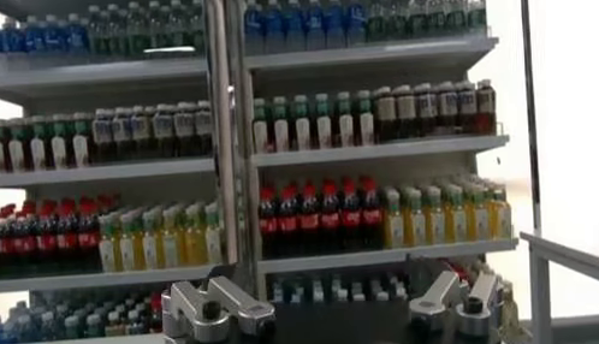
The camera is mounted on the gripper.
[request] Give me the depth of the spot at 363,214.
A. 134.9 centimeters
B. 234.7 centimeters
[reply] A
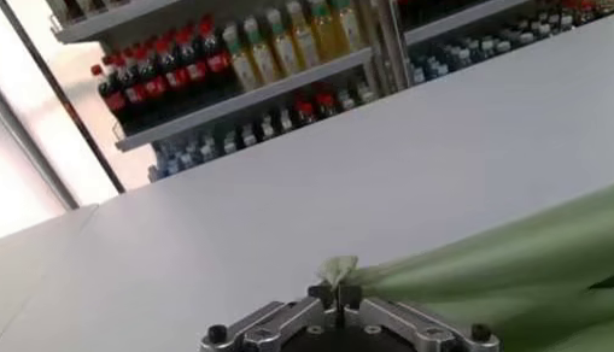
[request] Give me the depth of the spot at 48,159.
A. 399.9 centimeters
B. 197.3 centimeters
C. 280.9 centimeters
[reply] B
